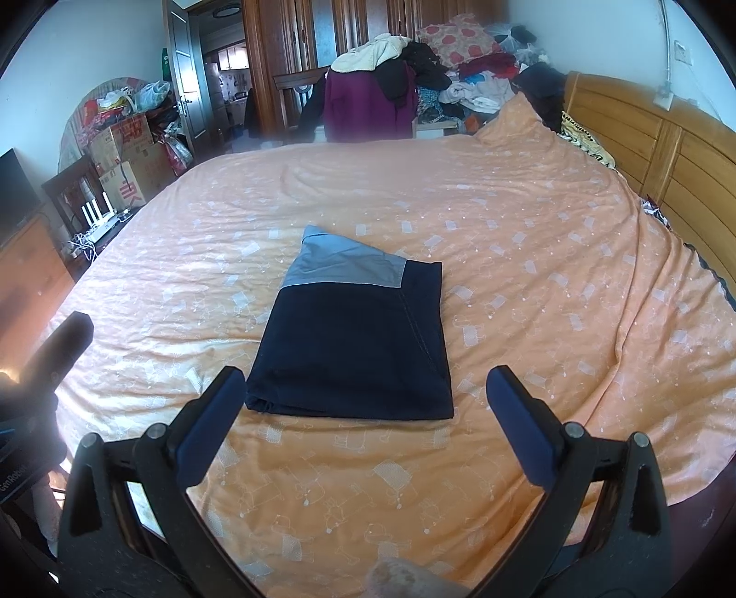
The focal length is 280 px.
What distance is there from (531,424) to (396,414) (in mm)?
262

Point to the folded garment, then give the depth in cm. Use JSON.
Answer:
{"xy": [354, 341], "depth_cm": 39.4}

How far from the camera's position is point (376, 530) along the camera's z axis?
0.22 m

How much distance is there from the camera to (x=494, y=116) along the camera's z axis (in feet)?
3.45

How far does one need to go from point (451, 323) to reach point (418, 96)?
1442mm

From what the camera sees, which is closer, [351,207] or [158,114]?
[351,207]

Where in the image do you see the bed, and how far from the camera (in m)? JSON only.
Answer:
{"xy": [529, 258], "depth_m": 0.489}

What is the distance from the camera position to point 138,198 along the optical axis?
1.24 meters

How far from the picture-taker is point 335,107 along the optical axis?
1.33 metres

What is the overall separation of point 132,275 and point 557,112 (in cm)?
178.3

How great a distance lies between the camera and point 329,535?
0.21 meters

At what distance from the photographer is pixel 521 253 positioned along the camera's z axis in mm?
503

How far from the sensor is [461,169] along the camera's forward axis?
0.83 metres

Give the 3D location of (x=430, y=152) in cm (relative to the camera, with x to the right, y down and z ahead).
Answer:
(25.6, -55.5, 97.6)

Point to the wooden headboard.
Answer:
(667, 152)

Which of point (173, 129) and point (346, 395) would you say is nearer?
point (346, 395)

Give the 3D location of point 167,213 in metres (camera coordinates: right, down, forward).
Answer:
(-0.676, -0.286, 0.780)

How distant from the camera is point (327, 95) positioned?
1300 mm

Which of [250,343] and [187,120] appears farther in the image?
[187,120]

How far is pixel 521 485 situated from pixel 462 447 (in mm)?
88
